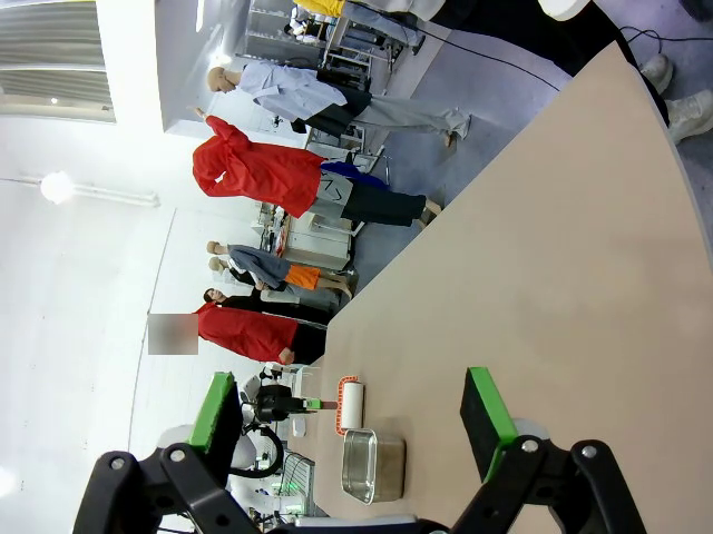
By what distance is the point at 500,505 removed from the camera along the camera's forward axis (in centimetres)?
7.0

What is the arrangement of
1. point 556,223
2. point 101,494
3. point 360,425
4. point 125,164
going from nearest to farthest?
1. point 101,494
2. point 556,223
3. point 360,425
4. point 125,164

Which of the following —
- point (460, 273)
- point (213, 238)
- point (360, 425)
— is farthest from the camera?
point (213, 238)

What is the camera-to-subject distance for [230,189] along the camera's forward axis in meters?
2.268

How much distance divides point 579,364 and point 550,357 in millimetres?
42

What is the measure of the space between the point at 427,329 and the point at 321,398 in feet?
2.274

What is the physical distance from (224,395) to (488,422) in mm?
82

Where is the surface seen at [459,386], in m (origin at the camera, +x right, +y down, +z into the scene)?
(0.134, 0.147, 0.507)

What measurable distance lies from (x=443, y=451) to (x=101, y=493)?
50.8 cm

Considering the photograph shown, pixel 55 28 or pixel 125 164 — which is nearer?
pixel 55 28

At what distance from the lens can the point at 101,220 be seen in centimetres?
463.4

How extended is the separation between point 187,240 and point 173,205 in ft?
1.730

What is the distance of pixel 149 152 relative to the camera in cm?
404.8

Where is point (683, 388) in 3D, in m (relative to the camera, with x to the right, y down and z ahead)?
(0.231, 0.081, 0.210)

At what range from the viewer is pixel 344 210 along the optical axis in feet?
8.116

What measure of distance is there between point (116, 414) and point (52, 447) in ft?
3.543

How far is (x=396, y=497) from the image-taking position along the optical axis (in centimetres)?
57.5

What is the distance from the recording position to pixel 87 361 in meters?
4.161

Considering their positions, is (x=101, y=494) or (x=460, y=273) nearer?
(x=101, y=494)

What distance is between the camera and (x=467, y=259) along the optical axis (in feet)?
1.824

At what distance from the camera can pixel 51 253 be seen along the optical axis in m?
4.261

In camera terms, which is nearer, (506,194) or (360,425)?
(506,194)

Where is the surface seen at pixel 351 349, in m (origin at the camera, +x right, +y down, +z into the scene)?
(-0.015, 0.190, 1.011)
